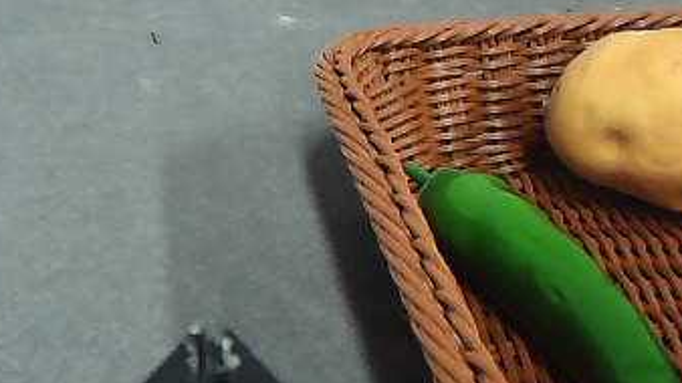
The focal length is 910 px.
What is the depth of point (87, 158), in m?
0.398
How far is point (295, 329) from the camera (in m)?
0.304
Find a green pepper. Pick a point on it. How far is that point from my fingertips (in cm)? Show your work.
Where the fingertips would meet: at (210, 361), depth ≈ 13.3 cm
Green pepper: at (503, 244), depth ≈ 27.8 cm
Forward = object depth - fingertip depth = 27.8 - 13.3 = 14.5 cm
Right of the fingertips ≈ 8.9 cm
Down from the fingertips ≈ -0.6 cm
Distance = sqrt(forward^2 + right^2 + down^2) = sqrt(14.5^2 + 8.9^2 + (-0.6)^2) = 17.0 cm
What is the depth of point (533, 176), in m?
0.352
